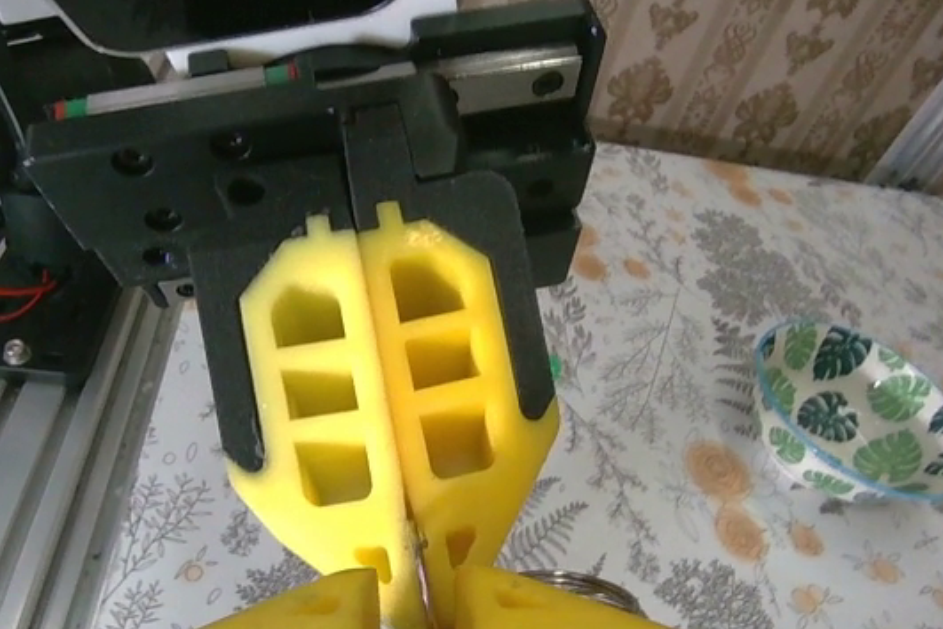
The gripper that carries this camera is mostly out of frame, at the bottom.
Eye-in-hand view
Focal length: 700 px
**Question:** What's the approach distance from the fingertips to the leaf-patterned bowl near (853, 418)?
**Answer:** 11.7 in

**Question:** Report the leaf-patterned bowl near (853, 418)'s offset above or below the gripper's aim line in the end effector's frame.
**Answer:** down 6.2 in

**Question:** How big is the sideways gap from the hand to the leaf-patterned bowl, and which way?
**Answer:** right 11.0 in

